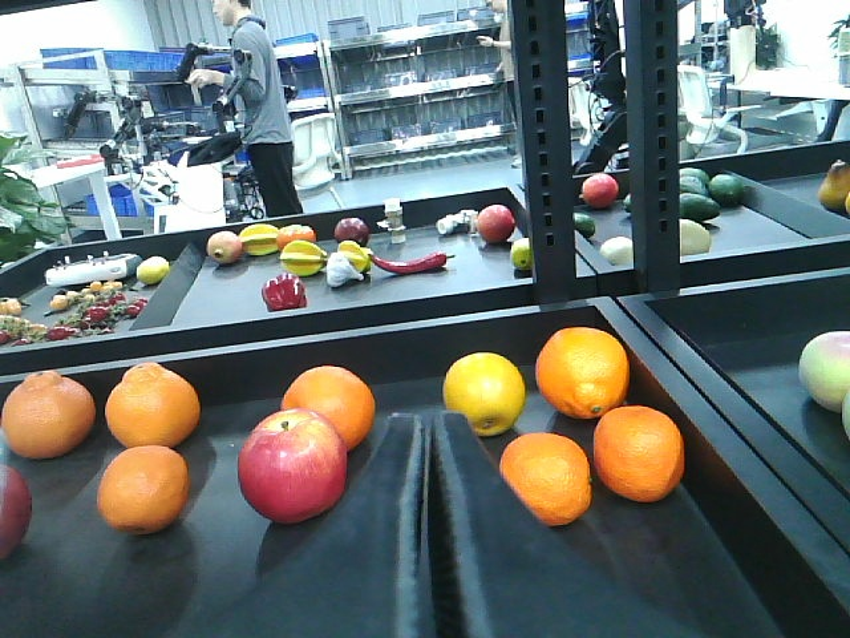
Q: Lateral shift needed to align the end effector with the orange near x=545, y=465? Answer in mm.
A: About 91 millimeters right, I think.
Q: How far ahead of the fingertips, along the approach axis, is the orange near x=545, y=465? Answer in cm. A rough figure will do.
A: About 33 centimeters along the axis.
